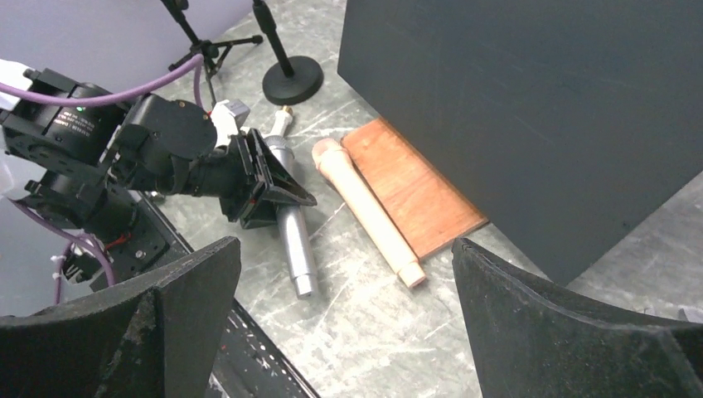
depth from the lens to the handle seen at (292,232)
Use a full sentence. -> The handle seen at (292,232) is at a depth of 43.4 centimetres.
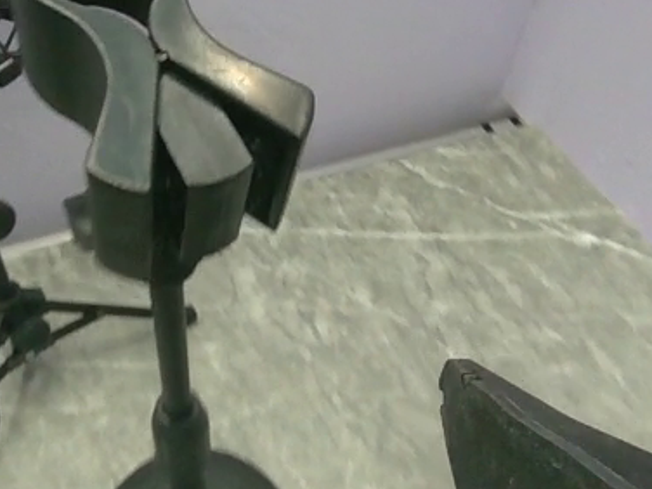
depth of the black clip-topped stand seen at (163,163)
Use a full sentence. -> The black clip-topped stand seen at (163,163) is at a depth of 16.1 centimetres.
